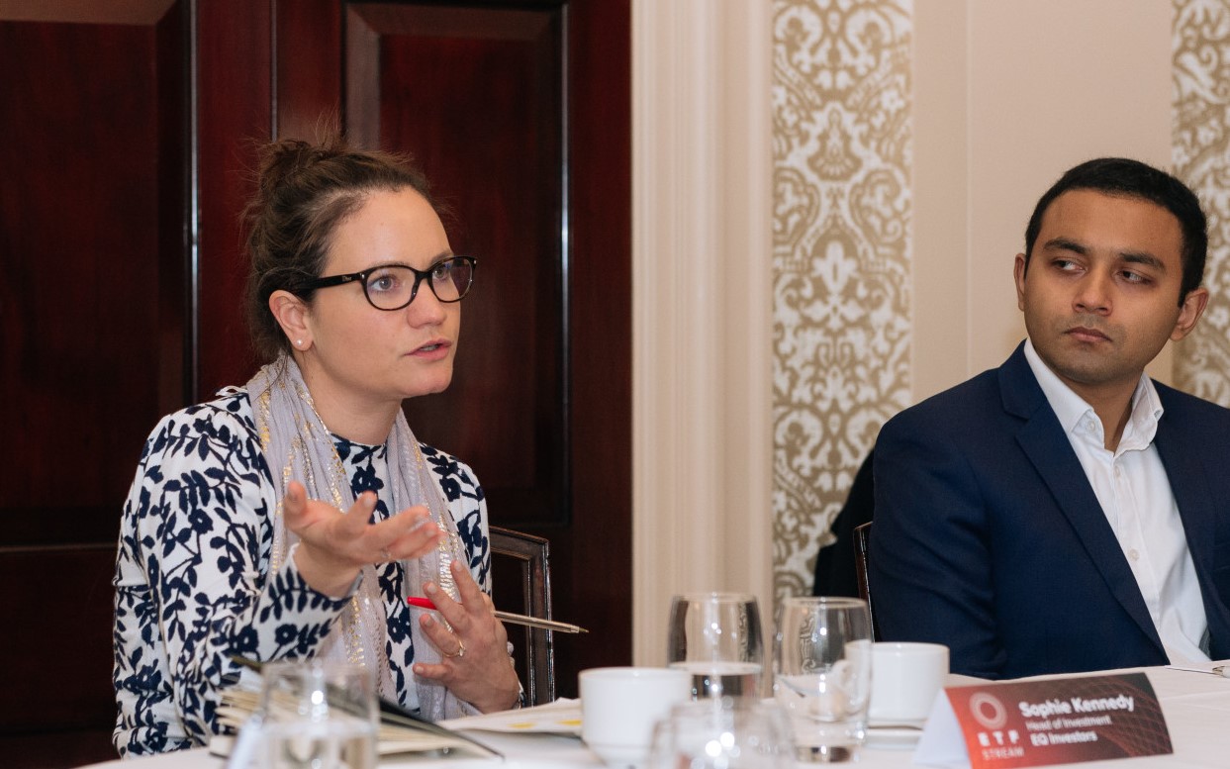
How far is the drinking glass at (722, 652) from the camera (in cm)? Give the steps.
Edge pixels: (716, 592), (716, 697)
Real span ~ 8.3 cm
Apparent span = 697 - 592 = 105 px
Focal length ~ 3830 px
Distance from the camera = focal length * real span / apparent span = 3830 * 8.3 / 105 = 302.8 cm
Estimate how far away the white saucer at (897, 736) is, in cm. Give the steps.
Edge pixels: (865, 737), (920, 737)
Real span ~ 4.4 cm
Apparent span = 920 - 865 = 55 px
Distance from the camera = focal length * real span / apparent span = 3830 * 4.4 / 55 = 306.4 cm
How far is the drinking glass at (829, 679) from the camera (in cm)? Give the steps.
Edge pixels: (825, 597), (819, 762)
Real span ~ 13.0 cm
Apparent span = sqrt((825 - 819)**2 + (762 - 597)**2) = 165 px
Distance from the camera = focal length * real span / apparent span = 3830 * 13.0 / 165 = 301.8 cm
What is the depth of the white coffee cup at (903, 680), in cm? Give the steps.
Edge pixels: (910, 642), (910, 727)
Real span ~ 6.9 cm
Apparent span = 727 - 642 = 85 px
Distance from the camera = focal length * real span / apparent span = 3830 * 6.9 / 85 = 310.9 cm
